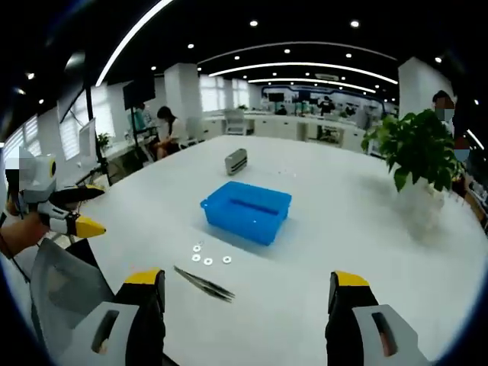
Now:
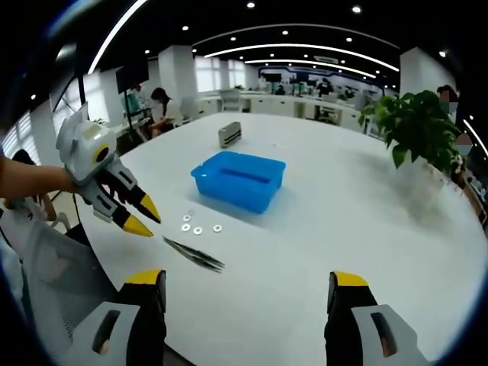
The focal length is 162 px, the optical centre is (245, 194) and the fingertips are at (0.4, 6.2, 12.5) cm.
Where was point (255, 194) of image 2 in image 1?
[262, 227]
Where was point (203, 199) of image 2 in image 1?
[212, 230]
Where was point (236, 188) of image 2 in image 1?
[244, 221]
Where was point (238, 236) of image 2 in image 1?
[246, 267]
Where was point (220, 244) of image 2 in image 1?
[230, 275]
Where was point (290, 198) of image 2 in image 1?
[296, 227]
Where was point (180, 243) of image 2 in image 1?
[191, 273]
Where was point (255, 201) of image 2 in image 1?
[263, 233]
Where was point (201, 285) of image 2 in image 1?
[212, 313]
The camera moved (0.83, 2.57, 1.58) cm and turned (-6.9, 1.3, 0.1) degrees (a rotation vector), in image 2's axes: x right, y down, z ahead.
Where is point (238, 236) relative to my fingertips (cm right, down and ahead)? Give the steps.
Same point in image 1: (246, 267)
Lens distortion: too large to triangulate
Estimated depth ≈ 25.4 cm
Right of the camera ≈ -1.2 cm
Down from the camera ≈ 6.8 cm
From the fingertips = (right, down, depth) - fingertips = (-1.2, 6.8, 25.4) - (0.4, 6.2, 12.5) = (-1.6, 0.6, 12.9) cm
Is that point where the fingertips would close? no
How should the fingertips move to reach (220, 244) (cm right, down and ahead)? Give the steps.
Same point in image 1: (230, 275)
Lens distortion: small
Without the rotation = (230, 275) rotated by (6.9, -1.3, -0.1) degrees = (227, 252)
Shift in y = 252 - 244 = 8 px, too small to triangulate
Estimated depth ≈ 24.3 cm
Right of the camera ≈ -3.9 cm
Down from the camera ≈ 7.8 cm
From the fingertips = (right, down, depth) - fingertips = (-3.9, 7.8, 24.3) - (0.4, 6.2, 12.5) = (-4.3, 1.6, 11.8) cm
Is that point where the fingertips would close? no
